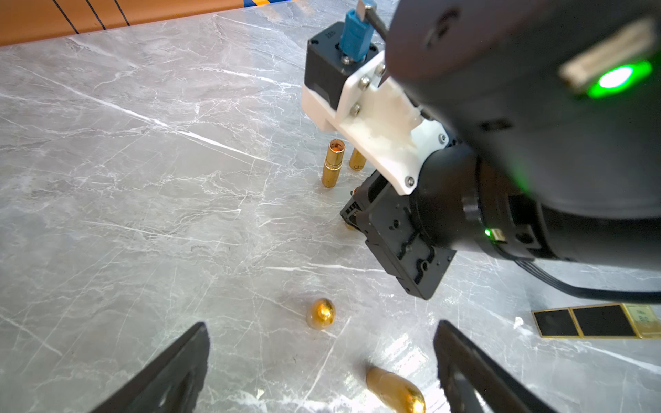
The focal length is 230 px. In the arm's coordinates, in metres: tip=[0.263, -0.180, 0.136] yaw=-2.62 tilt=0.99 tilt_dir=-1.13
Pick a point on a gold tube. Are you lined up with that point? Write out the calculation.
Gold tube: at (336, 147)
Spot straight below the gripper: (306, 337)
Offset right in the image ~ 0.022 m
Offset up in the image ~ 0.155 m
Image right, in the arm's axes = (cos(yaw), sin(yaw)) = (cos(-2.62), sin(-2.62)) = (-0.867, -0.498)
Image up, in the arm's axes = (-sin(yaw), cos(yaw)) = (0.498, -0.867)
Move = offset right * image right + offset up * image up = 0.022 * (-0.867, -0.498) + 0.155 * (0.498, -0.867) = (0.058, -0.145) m
New position = tip + move = (0.263, -0.180) + (0.058, -0.145) = (0.321, -0.325) m
Length of the move = sqrt(0.058**2 + (-0.145)**2) = 0.156 m
Lined up (within 0.02 m)? 0.156 >= 0.02, so no
